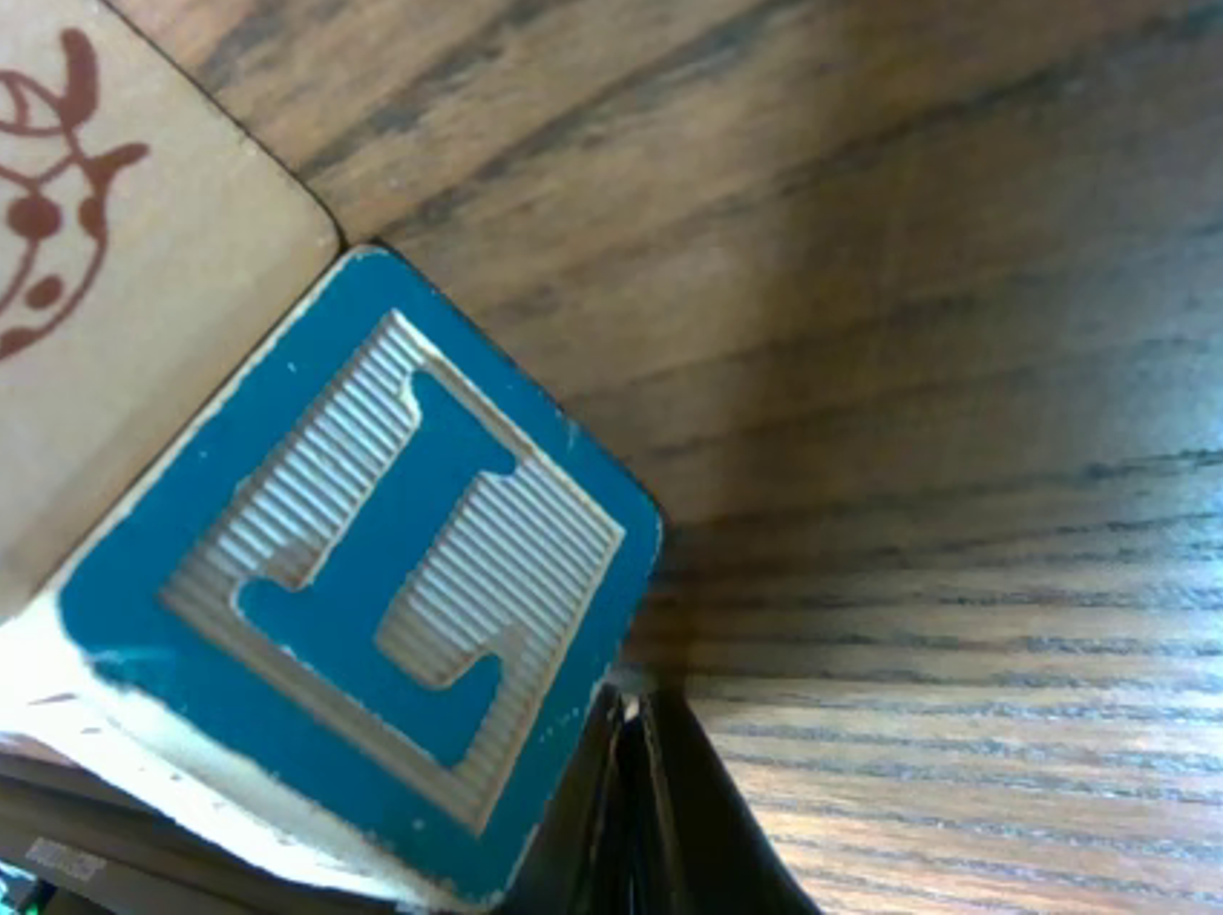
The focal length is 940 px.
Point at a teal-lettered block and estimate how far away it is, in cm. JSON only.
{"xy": [369, 565], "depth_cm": 5.9}
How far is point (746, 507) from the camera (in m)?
0.069
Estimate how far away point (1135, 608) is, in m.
0.061
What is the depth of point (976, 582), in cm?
6.4
